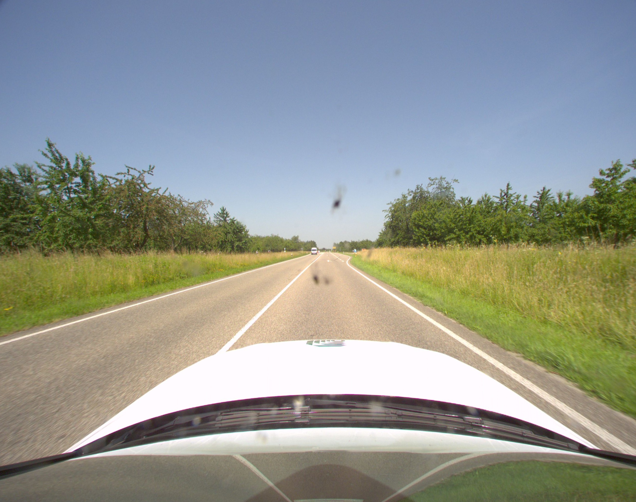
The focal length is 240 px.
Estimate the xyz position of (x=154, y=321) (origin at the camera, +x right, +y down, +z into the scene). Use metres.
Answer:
(-3.77, 1.59, 5.35)

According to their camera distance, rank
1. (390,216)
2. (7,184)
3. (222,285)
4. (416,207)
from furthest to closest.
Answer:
(390,216) > (416,207) > (7,184) > (222,285)

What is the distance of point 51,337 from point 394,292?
8.57m

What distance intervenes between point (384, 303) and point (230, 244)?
40.5m

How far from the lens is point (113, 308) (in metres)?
6.64

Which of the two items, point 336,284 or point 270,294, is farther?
point 336,284

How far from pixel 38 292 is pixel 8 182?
26.0 m

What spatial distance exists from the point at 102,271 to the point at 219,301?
707 cm

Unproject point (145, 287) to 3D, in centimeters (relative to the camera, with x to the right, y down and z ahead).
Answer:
(-797, 168, 1072)

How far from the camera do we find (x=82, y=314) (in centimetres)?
594

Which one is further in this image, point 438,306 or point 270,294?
point 270,294

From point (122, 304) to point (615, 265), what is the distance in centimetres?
1311

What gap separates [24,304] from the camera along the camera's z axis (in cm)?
651

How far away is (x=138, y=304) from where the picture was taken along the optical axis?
7.00 metres

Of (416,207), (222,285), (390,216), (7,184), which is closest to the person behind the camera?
(222,285)

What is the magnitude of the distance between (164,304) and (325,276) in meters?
8.67

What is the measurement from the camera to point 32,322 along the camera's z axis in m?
5.05

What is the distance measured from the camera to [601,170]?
14.1 meters

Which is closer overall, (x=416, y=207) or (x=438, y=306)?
(x=438, y=306)

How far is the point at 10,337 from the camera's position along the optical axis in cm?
443

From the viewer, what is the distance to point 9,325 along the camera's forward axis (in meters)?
4.84

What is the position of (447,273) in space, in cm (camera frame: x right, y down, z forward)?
(523, 98, 994)

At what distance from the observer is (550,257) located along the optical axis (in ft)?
26.3
